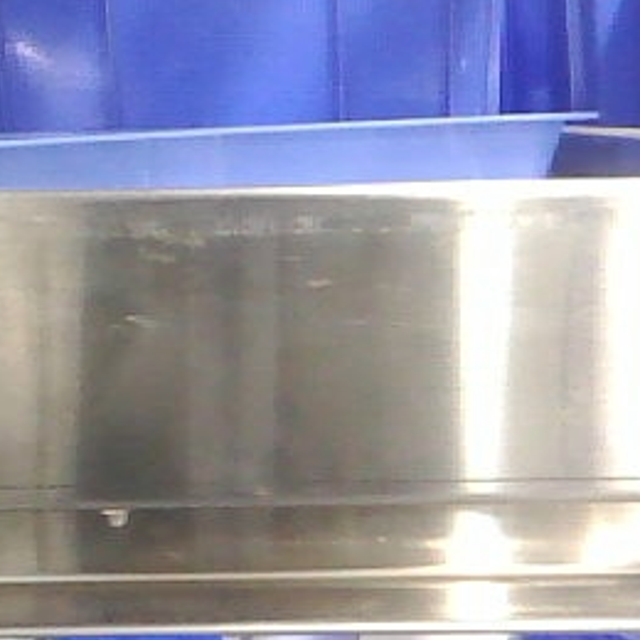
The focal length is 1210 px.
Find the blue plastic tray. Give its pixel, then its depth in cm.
(417, 151), 49.0 cm
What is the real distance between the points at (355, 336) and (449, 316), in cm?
2.0
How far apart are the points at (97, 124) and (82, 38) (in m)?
0.050
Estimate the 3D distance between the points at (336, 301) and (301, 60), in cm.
51.8
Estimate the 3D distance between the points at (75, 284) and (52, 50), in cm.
52.9
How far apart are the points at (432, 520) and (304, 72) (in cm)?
49.8
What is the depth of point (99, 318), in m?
0.255
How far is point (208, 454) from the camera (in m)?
0.263
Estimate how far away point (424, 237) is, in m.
0.251
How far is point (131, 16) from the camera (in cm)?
72.2
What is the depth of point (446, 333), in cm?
25.6
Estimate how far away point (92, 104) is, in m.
0.738
